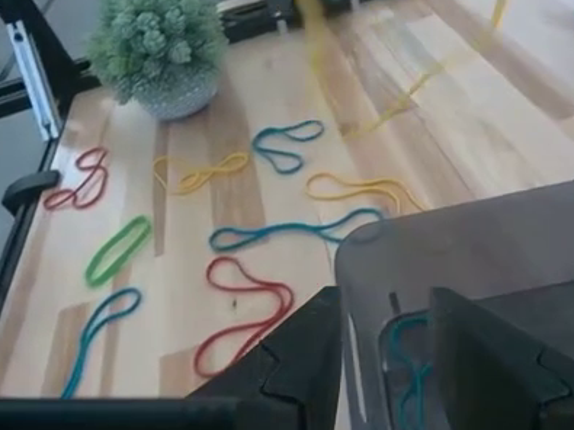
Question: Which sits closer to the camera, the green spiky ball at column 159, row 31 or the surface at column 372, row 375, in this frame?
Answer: the surface at column 372, row 375

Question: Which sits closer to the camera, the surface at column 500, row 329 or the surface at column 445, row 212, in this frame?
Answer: the surface at column 500, row 329

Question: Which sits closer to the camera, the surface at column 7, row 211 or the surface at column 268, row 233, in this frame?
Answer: the surface at column 268, row 233

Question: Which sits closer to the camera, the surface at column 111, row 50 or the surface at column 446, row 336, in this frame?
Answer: the surface at column 446, row 336

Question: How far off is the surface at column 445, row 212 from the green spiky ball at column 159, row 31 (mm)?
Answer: approximately 350 mm

